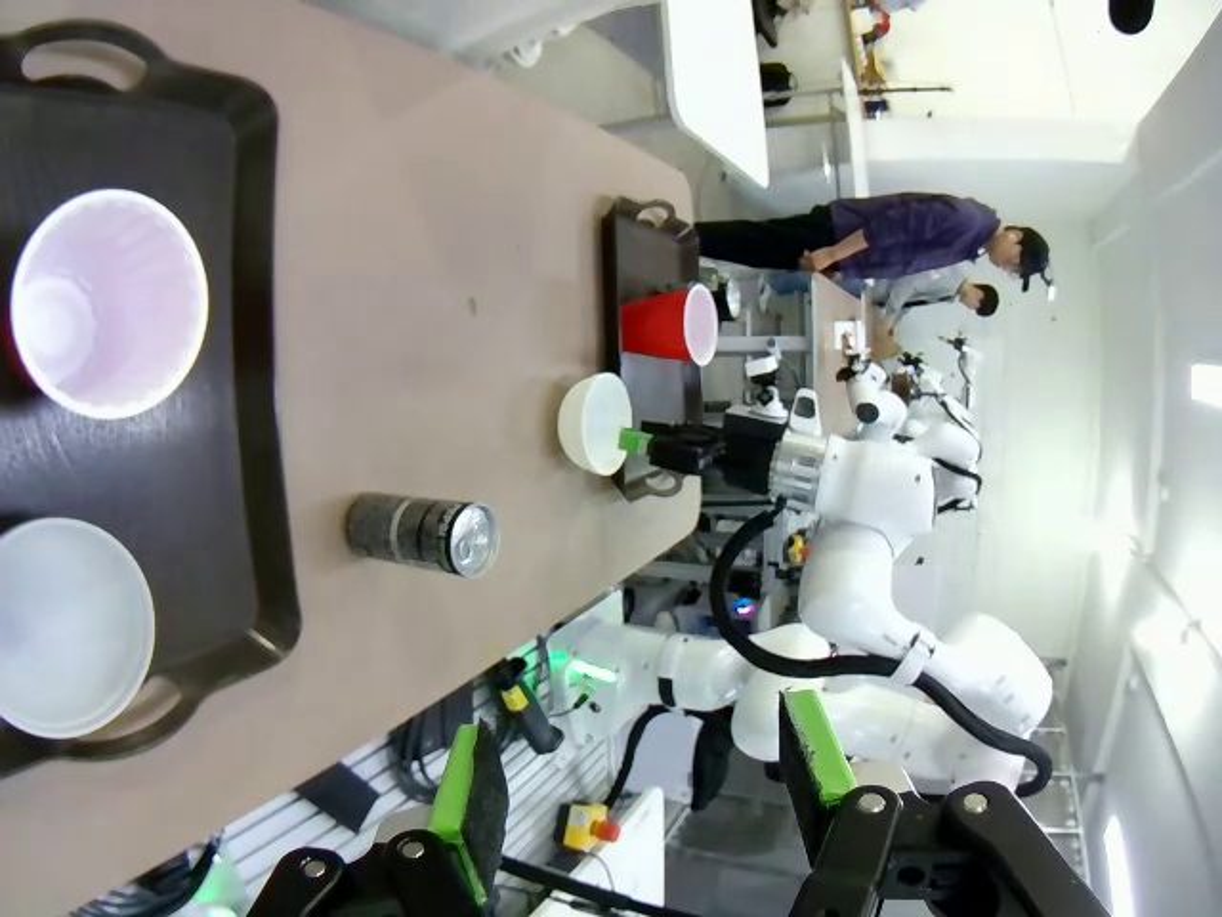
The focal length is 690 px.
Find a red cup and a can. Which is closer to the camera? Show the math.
Red cup: pixel (673, 325), depth ≈ 94.0 cm
Can: pixel (451, 535), depth ≈ 49.9 cm
Depths: 49.9 < 94.0
Closer: can
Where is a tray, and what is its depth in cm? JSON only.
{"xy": [180, 478], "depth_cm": 40.3}
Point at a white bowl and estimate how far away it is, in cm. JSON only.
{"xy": [79, 625], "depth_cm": 31.7}
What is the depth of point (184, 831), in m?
0.405
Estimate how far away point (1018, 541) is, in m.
4.748
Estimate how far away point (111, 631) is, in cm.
32.4
